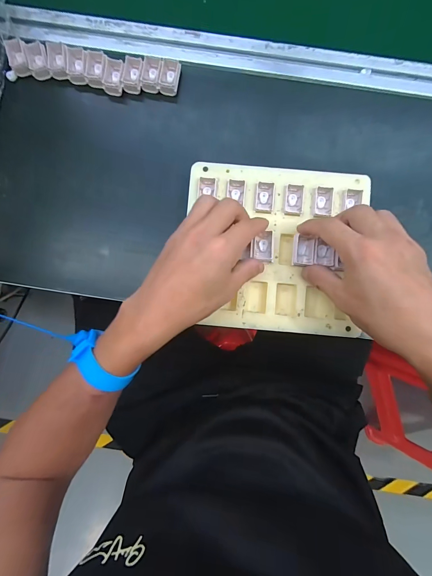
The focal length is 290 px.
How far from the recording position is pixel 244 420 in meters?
0.35

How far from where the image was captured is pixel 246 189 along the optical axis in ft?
1.04

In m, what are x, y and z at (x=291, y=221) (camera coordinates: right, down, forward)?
(0.083, -0.073, 0.314)

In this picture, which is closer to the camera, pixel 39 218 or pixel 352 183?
pixel 352 183

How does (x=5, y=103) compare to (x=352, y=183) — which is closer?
(x=352, y=183)

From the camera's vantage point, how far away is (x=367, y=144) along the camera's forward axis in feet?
1.13

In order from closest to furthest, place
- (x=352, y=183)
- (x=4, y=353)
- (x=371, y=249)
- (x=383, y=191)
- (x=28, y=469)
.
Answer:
1. (x=371, y=249)
2. (x=28, y=469)
3. (x=352, y=183)
4. (x=383, y=191)
5. (x=4, y=353)

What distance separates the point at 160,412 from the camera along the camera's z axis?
39.8 cm

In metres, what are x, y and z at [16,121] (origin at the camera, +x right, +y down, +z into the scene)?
(-0.243, -0.203, 0.350)

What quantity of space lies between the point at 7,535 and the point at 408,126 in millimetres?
557

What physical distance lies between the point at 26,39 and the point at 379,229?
0.46 metres

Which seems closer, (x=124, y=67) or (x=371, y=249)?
(x=371, y=249)

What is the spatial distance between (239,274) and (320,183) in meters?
0.14

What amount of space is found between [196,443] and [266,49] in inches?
18.74

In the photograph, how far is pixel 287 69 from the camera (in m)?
0.34

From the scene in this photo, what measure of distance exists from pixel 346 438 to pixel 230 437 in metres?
0.18

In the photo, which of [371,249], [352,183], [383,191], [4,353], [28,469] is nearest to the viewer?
[371,249]

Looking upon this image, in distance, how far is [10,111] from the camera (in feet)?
1.15

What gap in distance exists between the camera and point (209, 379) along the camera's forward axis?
1.380 feet

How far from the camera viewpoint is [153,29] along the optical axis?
0.35 meters

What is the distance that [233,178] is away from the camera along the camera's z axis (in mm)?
318

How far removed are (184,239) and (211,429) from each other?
23.1 centimetres

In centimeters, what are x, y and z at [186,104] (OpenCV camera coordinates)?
(-3.6, -22.3, 34.9)
